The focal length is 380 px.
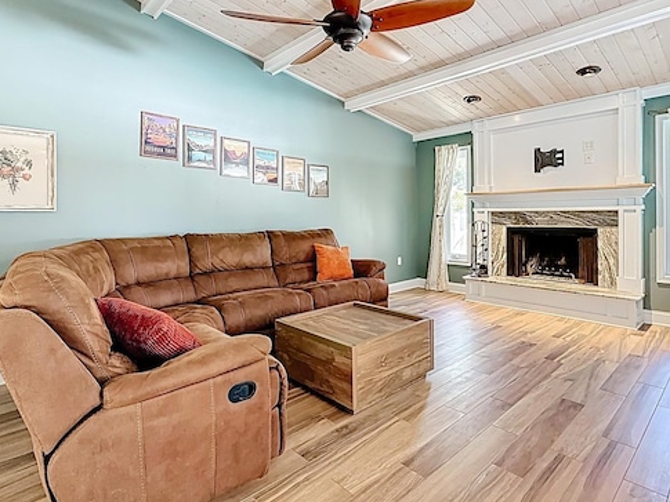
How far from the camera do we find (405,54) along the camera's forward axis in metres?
2.72

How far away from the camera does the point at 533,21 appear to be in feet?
10.3

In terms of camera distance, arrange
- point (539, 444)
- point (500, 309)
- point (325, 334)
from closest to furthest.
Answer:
point (539, 444) < point (325, 334) < point (500, 309)

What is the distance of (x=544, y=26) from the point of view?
10.4ft

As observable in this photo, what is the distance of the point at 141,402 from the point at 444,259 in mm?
5199

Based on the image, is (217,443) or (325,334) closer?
(217,443)

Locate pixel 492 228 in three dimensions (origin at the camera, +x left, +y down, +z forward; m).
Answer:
(-2.30, -0.34, 5.45)

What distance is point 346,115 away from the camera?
5.29 metres

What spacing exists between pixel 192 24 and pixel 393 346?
3.66 metres

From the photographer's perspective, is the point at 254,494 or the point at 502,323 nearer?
the point at 254,494

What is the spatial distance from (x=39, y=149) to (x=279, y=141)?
234cm

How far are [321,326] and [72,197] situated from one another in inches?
92.0

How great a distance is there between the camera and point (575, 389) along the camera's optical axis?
260 cm

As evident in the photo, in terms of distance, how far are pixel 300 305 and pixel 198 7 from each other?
2943 millimetres

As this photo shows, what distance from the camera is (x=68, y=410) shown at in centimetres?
131

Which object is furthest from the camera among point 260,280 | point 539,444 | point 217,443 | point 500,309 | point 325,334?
point 500,309

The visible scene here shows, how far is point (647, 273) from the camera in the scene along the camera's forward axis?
418 centimetres

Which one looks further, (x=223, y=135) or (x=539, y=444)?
(x=223, y=135)

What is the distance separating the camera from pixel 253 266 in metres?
3.93

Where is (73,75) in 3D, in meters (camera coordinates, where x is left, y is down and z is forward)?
(2.15, -1.46, 3.14)

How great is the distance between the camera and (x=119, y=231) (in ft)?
11.4

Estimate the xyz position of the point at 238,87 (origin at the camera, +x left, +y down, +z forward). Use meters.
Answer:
(1.07, -1.83, 4.18)

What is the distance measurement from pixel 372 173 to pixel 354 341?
12.3 feet
